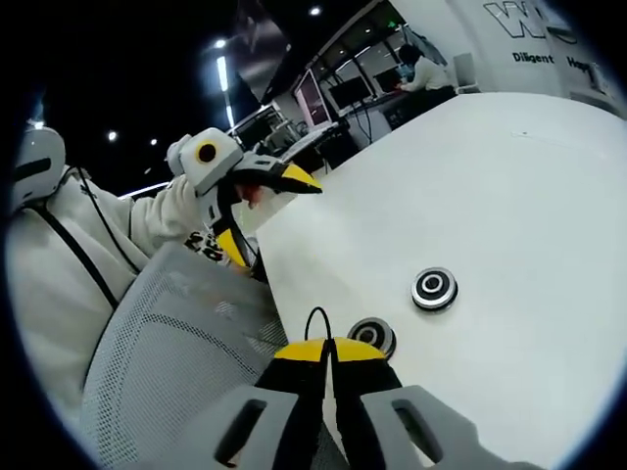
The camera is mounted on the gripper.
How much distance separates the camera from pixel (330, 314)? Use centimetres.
In this image, the depth of pixel (330, 314) is roughly 22.4 centimeters.
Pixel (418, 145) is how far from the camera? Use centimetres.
The range from the camera to pixel (418, 145) is 44.5 centimeters.
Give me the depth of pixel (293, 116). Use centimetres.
The photo places pixel (293, 116) at a depth of 456.4 centimeters.
